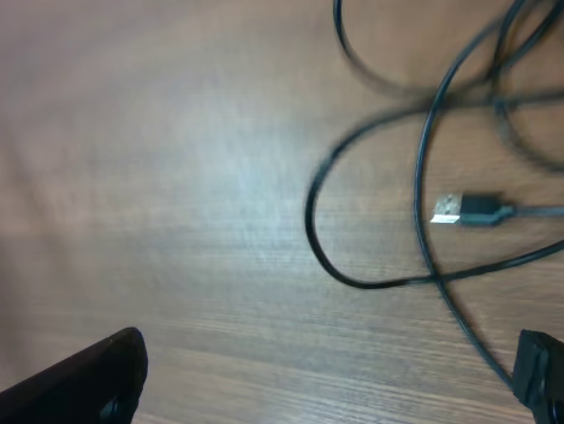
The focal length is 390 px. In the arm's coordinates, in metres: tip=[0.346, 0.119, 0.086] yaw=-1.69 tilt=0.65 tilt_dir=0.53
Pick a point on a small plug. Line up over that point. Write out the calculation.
Small plug: at (464, 208)
Going straight down, the gripper lands at: (425, 294)
Error right in the image ≈ 0.019 m
Error up in the image ≈ 0.040 m
Image right, in the arm's axes = (cos(yaw), sin(yaw)) = (cos(-1.69), sin(-1.69)) = (-0.119, -0.993)
Image up, in the arm's axes = (-sin(yaw), cos(yaw)) = (0.993, -0.119)
Move = error right × image right + error up × image up = 0.019 × (-0.119, -0.993) + 0.040 × (0.993, -0.119) = (0.037, -0.024) m
Goal = tip + move = (0.346, 0.119) + (0.037, -0.024) = (0.383, 0.095) m
Length of the move = √(0.037² + (-0.024)²) = 0.044 m
Lined up before the move (within 0.02 m)? 0.044 ≥ 0.02, so no
